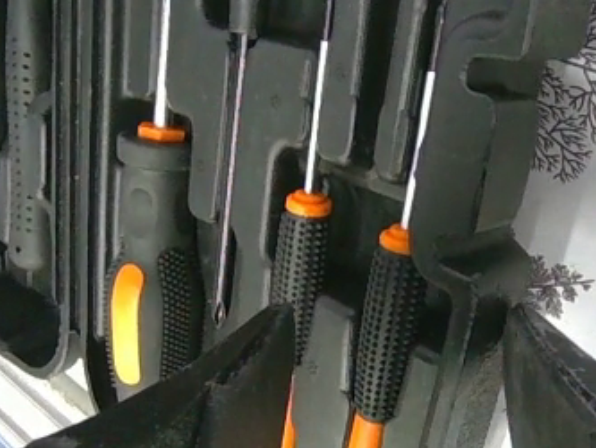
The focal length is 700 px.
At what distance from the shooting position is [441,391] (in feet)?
0.456

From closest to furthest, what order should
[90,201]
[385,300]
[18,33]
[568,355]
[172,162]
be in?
[568,355]
[385,300]
[172,162]
[90,201]
[18,33]

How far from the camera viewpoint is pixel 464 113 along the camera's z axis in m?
0.133

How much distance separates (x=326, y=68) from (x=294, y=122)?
0.052 ft

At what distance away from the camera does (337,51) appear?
0.152 meters

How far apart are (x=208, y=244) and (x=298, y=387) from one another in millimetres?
53

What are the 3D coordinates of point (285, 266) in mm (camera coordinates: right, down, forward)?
(-3, 10, 171)

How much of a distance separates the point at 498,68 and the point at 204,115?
0.083 m

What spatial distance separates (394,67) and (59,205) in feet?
0.477

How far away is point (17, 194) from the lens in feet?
0.889

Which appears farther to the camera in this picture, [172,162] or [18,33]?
[18,33]

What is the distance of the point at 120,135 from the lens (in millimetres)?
212

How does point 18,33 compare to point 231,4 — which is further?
point 18,33

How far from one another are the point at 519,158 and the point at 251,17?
73mm

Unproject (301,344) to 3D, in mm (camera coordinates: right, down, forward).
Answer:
(1, 30, 174)

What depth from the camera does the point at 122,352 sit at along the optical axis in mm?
225

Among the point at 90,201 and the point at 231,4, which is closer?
the point at 231,4

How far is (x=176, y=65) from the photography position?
0.192 meters

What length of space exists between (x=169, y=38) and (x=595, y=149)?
0.371 ft

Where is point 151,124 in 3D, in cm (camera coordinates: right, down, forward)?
(-4.1, -2.8, 20.8)

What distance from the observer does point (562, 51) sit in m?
0.126

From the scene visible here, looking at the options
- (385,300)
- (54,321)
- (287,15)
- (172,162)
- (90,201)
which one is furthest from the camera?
(54,321)

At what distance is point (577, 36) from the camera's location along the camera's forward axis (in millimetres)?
128
